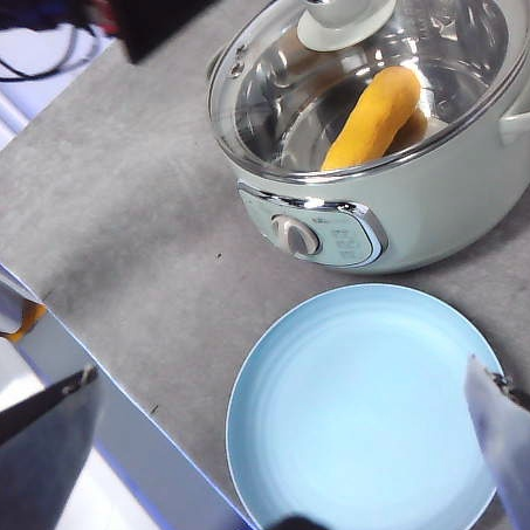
> What's the planar correction from the current tool axis to the plate at pixel column 362, row 421? (Unit: cm) A rough figure will do. Use a full sentence.
To line the gripper up with the plate at pixel column 362, row 421, it should move 5 centimetres right and 16 centimetres down.
> What's the distance from the claw tips to the corn at pixel column 373, row 117? (Unit: cm) A rough figure will do. Use a full sentence.
From the end effector fingertips to the corn at pixel column 373, row 117 it is 34 centimetres.
> How far in the gripper's pointing direction does the plate at pixel column 362, row 421 lie beyond the fingertips? (Unit: cm) A rough figure will do. Use a full sentence.
Along the tool axis, the plate at pixel column 362, row 421 sits beyond the tool tip by 20 centimetres.
